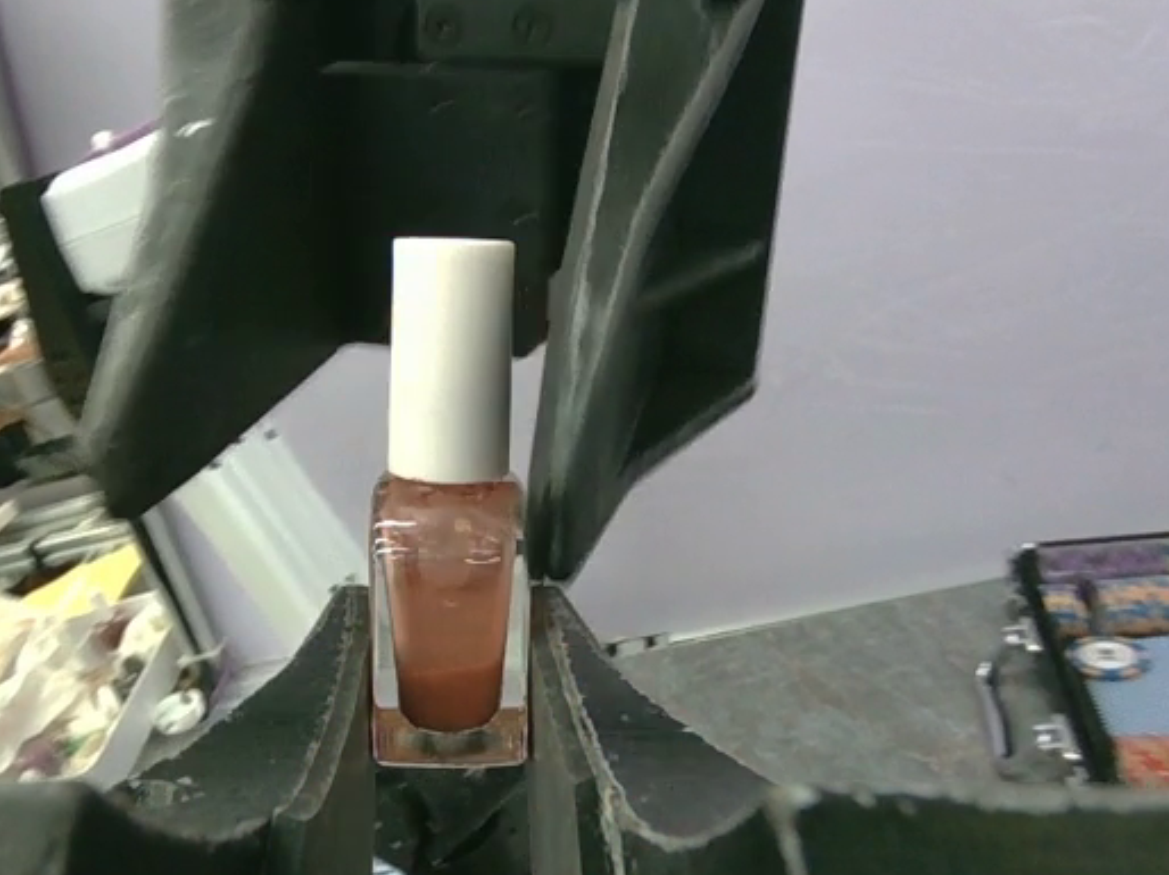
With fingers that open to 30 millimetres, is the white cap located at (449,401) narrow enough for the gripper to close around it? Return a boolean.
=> True
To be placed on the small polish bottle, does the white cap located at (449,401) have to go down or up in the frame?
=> down
